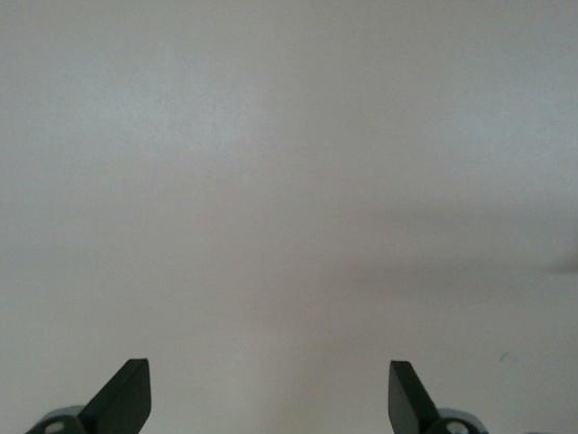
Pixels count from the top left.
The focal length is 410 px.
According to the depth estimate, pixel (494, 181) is 590 millimeters from the camera.
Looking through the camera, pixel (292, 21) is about 570 millimeters away.
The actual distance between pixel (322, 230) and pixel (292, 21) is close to 299 millimeters.
